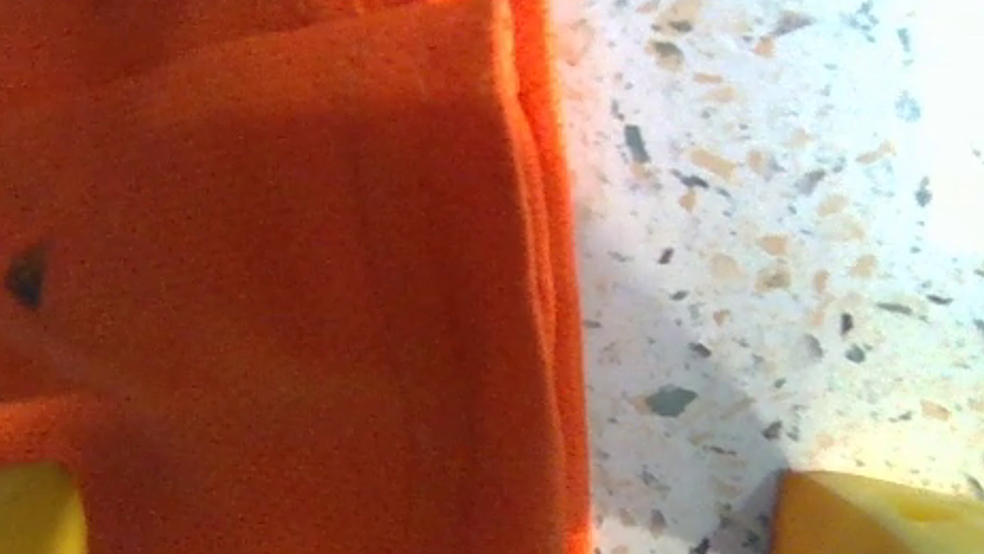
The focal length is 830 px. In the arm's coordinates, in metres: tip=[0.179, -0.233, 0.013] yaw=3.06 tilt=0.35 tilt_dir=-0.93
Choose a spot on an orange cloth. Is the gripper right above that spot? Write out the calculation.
Orange cloth: at (141, 175)
Going straight down, the gripper lands at: (424, 510)
Error right in the picture ~ -0.029 m
Error up in the picture ~ 0.038 m
Picture right, in the arm's axes = (cos(yaw), sin(yaw)) = (cos(3.06), sin(3.06)) = (-0.997, 0.082)
Picture up, in the arm's axes = (-sin(yaw), cos(yaw)) = (-0.082, -0.997)
Move = error right * picture right + error up * picture up = -0.029 * (-0.997, 0.082) + 0.038 * (-0.082, -0.997) = (0.026, -0.040) m
Goal = tip + move = (0.179, -0.233) + (0.026, -0.040) = (0.205, -0.273) m
Length of the move = sqrt(0.026**2 + (-0.040)**2) = 0.048 m
Lined up (within 0.02 m)? 0.048 >= 0.02, so no
